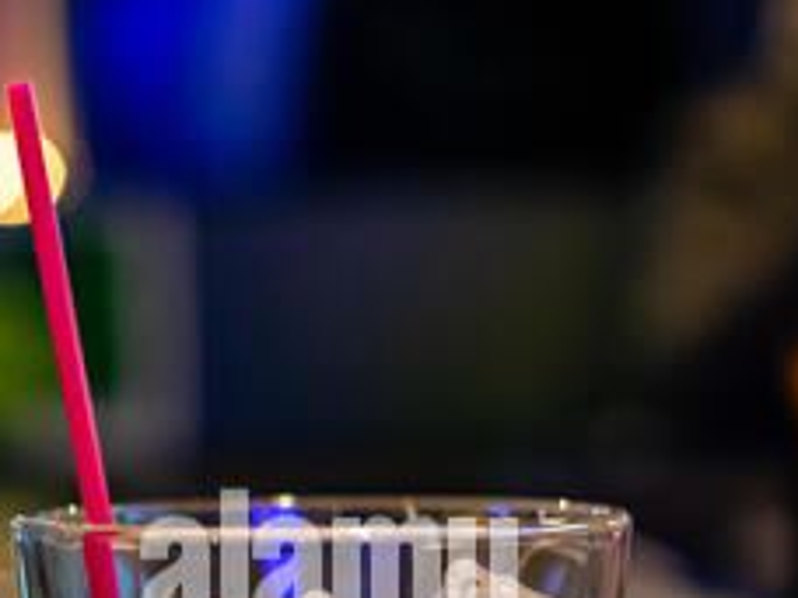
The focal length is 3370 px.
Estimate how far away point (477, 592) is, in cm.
46.1
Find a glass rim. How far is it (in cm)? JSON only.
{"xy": [334, 508], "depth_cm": 49.8}
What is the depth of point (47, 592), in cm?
46.7
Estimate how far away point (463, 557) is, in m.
0.457
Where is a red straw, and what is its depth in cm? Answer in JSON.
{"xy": [99, 561], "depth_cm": 45.7}
